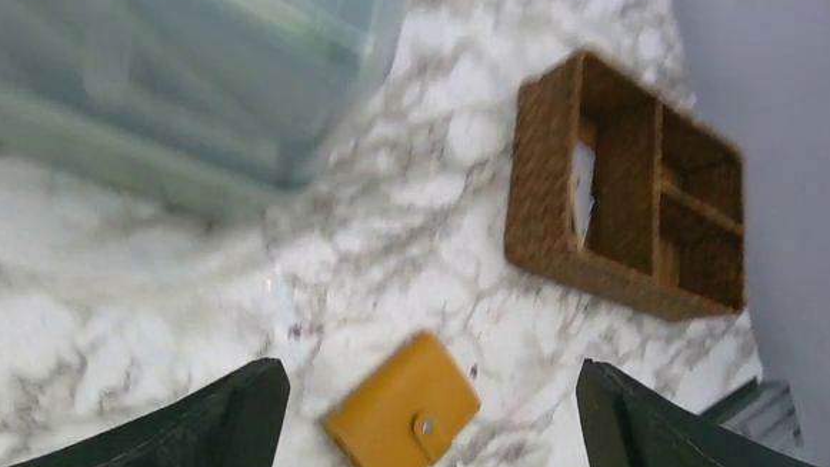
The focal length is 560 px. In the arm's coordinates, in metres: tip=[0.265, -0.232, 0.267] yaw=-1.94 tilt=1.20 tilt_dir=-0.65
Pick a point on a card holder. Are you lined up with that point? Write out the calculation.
Card holder: at (405, 414)
Spot straight below the gripper: (218, 410)
Offset right in the image ≈ 0.121 m
Offset up in the image ≈ 0.000 m
Image right, in the arm's axes = (cos(yaw), sin(yaw)) = (cos(-1.94), sin(-1.94)) = (-0.361, -0.933)
Image up, in the arm's axes = (-sin(yaw), cos(yaw)) = (0.933, -0.361)
Move = offset right * image right + offset up * image up = 0.121 * (-0.361, -0.933) + 0.000 * (0.933, -0.361) = (-0.044, -0.113) m
New position = tip + move = (0.265, -0.232) + (-0.044, -0.113) = (0.221, -0.345) m
Length of the move = sqrt((-0.044)^2 + (-0.113)^2) = 0.121 m
Lined up (within 0.02 m)? 0.121 >= 0.02, so no
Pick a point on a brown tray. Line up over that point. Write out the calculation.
Brown tray: at (552, 169)
Spot straight below the gripper: (218, 410)
Offset right in the image ≈ 0.230 m
Offset up in the image ≈ 0.200 m
Image right, in the arm's axes = (cos(yaw), sin(yaw)) = (cos(-1.94), sin(-1.94)) = (-0.361, -0.933)
Image up, in the arm's axes = (-sin(yaw), cos(yaw)) = (0.933, -0.361)
Move = offset right * image right + offset up * image up = 0.230 * (-0.361, -0.933) + 0.200 * (0.933, -0.361) = (0.104, -0.287) m
New position = tip + move = (0.265, -0.232) + (0.104, -0.287) = (0.369, -0.519) m
Length of the move = sqrt(0.104^2 + (-0.287)^2) = 0.305 m
Lined up before moving (within 0.02 m)? 0.305 >= 0.02, so no
